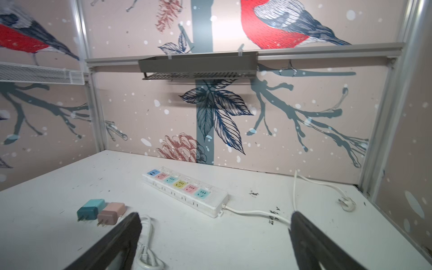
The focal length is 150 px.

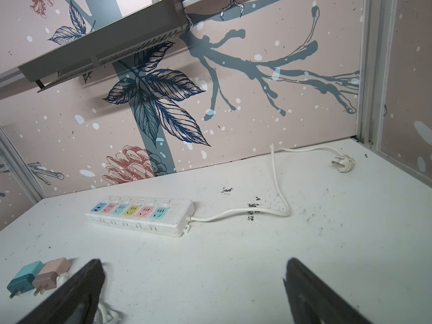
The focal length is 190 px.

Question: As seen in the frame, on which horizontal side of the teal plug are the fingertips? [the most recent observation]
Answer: right

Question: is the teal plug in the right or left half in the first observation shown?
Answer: left

